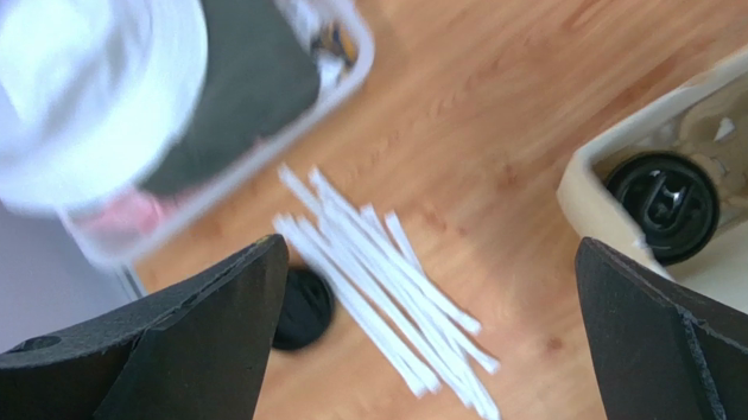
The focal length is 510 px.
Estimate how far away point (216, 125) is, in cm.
44.3
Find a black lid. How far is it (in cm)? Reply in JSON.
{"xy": [659, 184], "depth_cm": 38.4}
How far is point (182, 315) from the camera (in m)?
0.087
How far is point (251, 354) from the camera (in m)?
0.120
